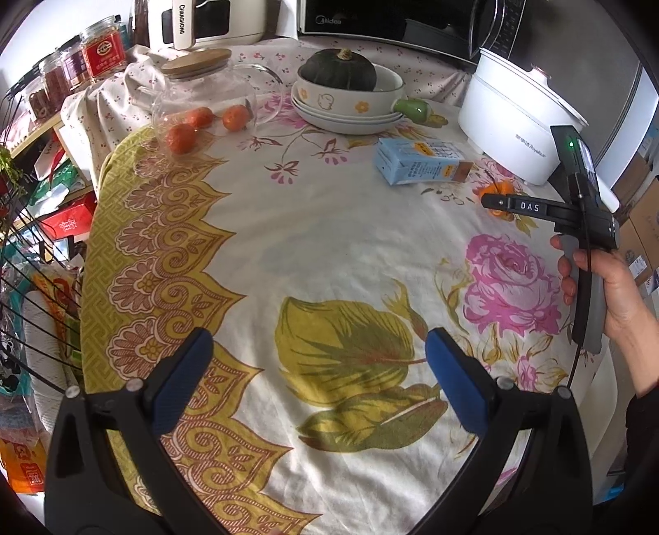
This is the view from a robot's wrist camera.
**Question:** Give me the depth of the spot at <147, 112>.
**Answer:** 31.2 centimetres

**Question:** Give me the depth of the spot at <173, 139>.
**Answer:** 25.9 centimetres

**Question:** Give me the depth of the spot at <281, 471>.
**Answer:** 12.4 centimetres

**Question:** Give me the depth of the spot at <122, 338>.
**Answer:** 15.6 centimetres

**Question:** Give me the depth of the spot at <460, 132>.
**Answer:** 37.2 centimetres

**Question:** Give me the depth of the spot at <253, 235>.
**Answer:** 21.9 centimetres

